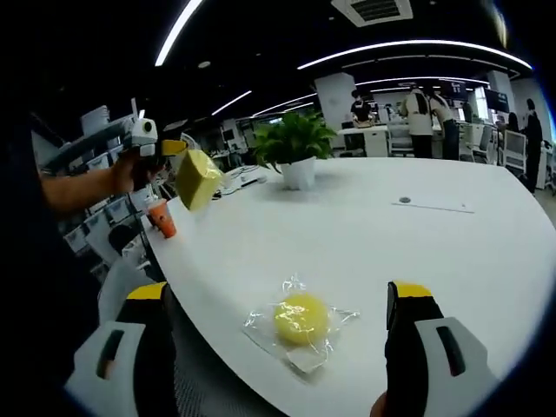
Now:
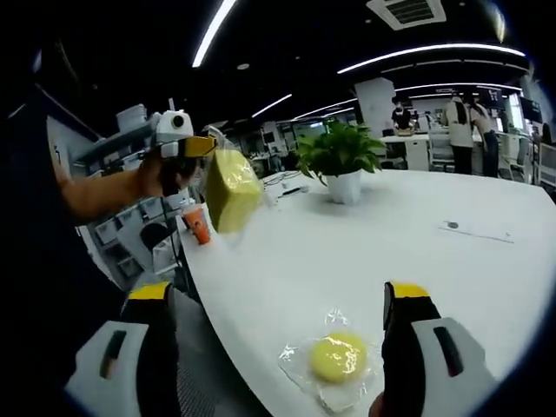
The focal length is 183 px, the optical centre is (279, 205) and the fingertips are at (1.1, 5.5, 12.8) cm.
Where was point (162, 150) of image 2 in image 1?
[140, 150]
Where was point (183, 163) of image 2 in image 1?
[157, 161]
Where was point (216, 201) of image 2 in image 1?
[188, 189]
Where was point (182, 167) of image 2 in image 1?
[156, 163]
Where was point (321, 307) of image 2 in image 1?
[280, 277]
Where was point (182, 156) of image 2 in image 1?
[158, 155]
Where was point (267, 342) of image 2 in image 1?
[232, 313]
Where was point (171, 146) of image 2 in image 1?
[149, 147]
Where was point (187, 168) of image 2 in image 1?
[158, 165]
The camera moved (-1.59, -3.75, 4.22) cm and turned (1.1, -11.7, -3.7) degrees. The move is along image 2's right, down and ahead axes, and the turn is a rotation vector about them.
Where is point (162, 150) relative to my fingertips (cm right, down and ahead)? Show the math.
In image 1: (140, 150)
Lens distortion: too large to triangulate
Estimated depth: about 22.3 cm
Right of the camera: about -17.4 cm
Down from the camera: about -8.1 cm
From the fingertips = (right, down, depth) - fingertips = (-17.4, -8.1, 22.3) - (1.1, 5.5, 12.8) = (-18.5, -13.6, 9.5) cm
Between the fingers? no
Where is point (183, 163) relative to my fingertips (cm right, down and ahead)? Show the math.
In image 1: (157, 161)
Lens distortion: too large to triangulate
Estimated depth: about 24.6 cm
Right of the camera: about -14.5 cm
Down from the camera: about -6.3 cm
From the fingertips = (right, down, depth) - fingertips = (-14.5, -6.3, 24.6) - (1.1, 5.5, 12.8) = (-15.6, -11.8, 11.8) cm
Between the fingers? no
